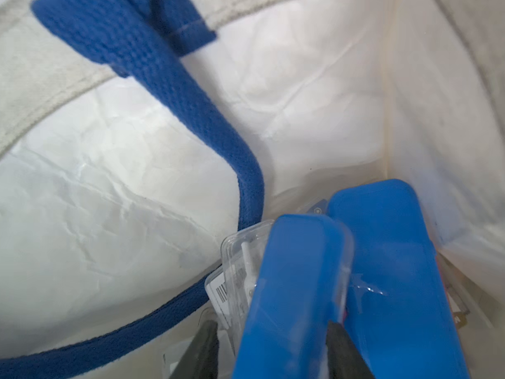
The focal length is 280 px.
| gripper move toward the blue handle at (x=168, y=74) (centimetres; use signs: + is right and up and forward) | (-3, +8, +3) |
